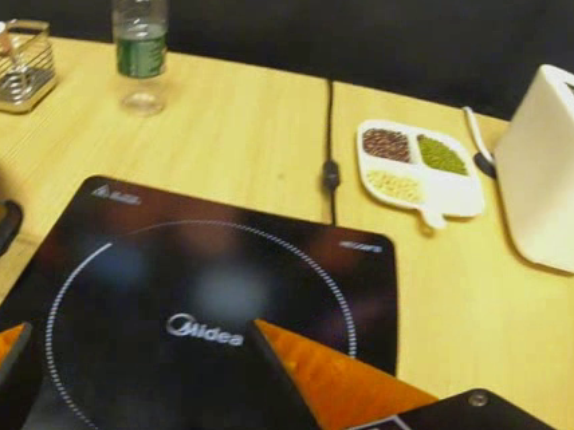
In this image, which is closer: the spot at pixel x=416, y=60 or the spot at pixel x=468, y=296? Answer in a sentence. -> Weighing the spot at pixel x=416, y=60 against the spot at pixel x=468, y=296 for camera distance, the nearer is the spot at pixel x=468, y=296.
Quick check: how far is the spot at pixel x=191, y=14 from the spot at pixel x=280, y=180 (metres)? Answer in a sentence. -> The spot at pixel x=191, y=14 and the spot at pixel x=280, y=180 sit about 0.33 metres from each other.
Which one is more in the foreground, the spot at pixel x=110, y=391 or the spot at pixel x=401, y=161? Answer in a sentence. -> Between the spot at pixel x=110, y=391 and the spot at pixel x=401, y=161, the one closer to the camera is the spot at pixel x=110, y=391.
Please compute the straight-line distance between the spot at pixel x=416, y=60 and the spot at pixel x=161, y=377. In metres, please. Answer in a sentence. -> The 3D distance between the spot at pixel x=416, y=60 and the spot at pixel x=161, y=377 comes to 0.57 metres.
